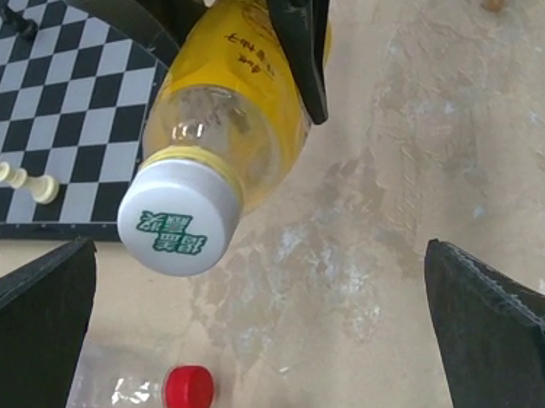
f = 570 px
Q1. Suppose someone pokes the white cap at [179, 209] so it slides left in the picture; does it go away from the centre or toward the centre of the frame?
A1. away from the centre

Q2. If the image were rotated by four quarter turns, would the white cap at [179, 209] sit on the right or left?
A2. left

